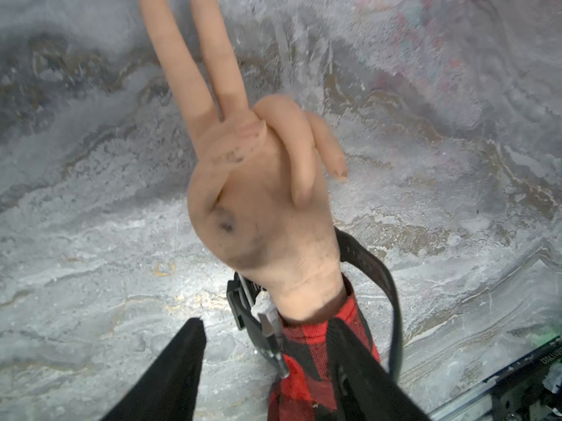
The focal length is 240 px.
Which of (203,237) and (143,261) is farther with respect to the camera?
(143,261)

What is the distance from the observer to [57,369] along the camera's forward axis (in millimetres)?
157

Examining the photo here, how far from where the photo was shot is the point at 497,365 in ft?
0.985

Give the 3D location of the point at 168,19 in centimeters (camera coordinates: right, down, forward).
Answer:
(-5.9, -9.3, 11.4)

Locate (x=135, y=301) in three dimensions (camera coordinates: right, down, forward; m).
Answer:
(-0.104, 0.061, 0.164)

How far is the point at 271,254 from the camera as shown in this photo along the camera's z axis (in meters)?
0.124

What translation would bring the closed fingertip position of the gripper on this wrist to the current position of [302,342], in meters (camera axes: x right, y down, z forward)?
(0.018, 0.027, 0.046)

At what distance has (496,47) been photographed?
0.725ft

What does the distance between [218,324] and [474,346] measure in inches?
11.22

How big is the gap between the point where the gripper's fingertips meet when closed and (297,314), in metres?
0.049

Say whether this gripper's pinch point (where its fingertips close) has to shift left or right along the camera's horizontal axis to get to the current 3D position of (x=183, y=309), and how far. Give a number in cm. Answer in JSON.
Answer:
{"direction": "left", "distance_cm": 6.8}

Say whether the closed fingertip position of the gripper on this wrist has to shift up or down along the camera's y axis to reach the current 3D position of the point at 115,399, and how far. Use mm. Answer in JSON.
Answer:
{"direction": "down", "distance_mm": 85}

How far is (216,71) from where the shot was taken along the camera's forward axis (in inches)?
5.15

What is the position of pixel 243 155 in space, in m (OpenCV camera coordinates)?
(-0.017, -0.023, 0.101)

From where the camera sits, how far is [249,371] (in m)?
0.202

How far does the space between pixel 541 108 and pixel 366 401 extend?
0.335 m

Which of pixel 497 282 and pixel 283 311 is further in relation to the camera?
pixel 497 282

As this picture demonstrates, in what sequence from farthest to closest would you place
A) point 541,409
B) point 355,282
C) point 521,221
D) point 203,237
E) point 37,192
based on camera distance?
point 541,409 → point 521,221 → point 355,282 → point 37,192 → point 203,237

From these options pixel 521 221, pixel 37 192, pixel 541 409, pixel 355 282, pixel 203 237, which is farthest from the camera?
pixel 541 409

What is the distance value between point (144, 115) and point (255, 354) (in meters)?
0.191

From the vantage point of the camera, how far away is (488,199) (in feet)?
0.822

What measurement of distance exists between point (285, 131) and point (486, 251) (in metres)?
0.269

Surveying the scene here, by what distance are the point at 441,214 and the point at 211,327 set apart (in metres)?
0.228

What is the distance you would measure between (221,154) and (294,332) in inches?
4.18

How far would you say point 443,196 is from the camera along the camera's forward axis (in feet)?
0.762

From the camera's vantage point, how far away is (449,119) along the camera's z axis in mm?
219

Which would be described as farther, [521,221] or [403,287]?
[521,221]
